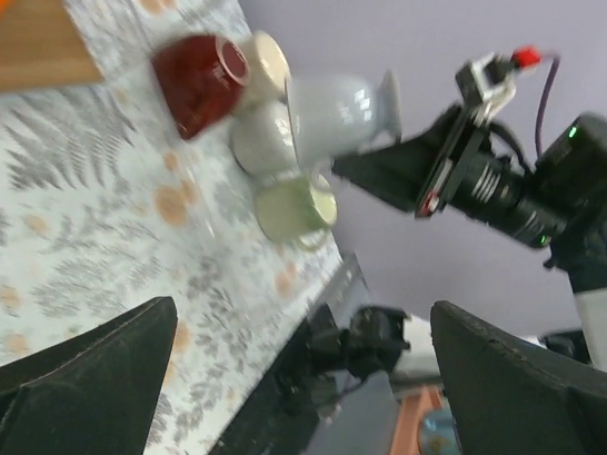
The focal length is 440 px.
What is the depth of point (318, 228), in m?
0.616
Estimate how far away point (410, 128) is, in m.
0.749
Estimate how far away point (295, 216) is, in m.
0.603
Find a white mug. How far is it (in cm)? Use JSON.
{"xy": [264, 55], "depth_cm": 56.7}
